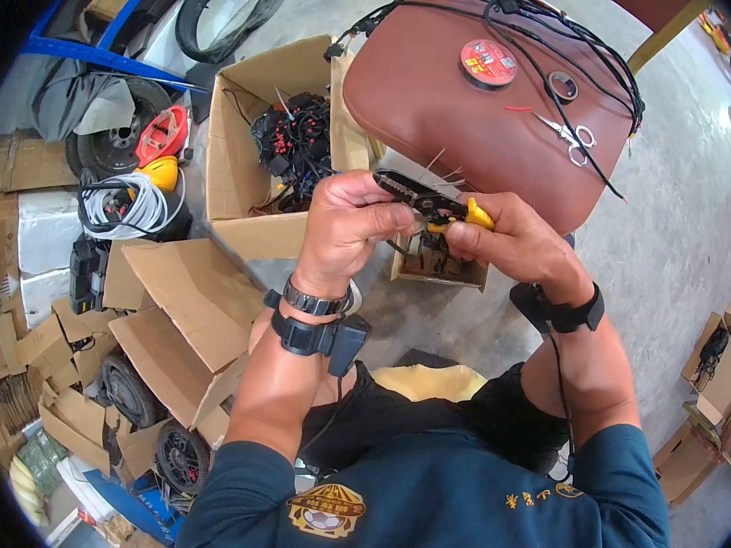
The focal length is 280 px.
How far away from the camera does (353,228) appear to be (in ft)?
0.735

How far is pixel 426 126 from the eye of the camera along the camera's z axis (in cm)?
29.1

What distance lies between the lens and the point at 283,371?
11.16 inches

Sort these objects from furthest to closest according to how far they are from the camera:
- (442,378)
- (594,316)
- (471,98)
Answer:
(442,378)
(471,98)
(594,316)

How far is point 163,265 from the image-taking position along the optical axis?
0.605 m

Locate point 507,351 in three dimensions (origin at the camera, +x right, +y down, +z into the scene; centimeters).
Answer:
(44.2, 24.4, 77.3)

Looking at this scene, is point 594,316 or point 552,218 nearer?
point 594,316

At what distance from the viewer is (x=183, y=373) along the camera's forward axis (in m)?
0.711

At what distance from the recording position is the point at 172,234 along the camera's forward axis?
80.0cm

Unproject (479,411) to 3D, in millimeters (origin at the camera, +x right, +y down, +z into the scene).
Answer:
(195, 238, 415)

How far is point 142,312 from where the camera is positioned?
75.3cm

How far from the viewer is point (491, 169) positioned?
285 millimetres

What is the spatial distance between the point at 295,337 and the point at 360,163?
1.419 ft

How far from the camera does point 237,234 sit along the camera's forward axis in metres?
0.576

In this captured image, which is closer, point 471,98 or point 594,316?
point 594,316

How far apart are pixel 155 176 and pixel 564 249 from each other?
1.134 metres

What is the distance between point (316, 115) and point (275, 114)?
147mm

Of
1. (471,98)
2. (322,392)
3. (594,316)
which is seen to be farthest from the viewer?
(322,392)

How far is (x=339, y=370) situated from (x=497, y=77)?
393mm

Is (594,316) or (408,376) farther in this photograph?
(408,376)

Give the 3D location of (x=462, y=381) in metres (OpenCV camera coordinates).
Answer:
(0.205, 0.232, 0.547)

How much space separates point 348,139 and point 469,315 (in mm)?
575

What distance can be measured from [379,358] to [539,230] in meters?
0.730
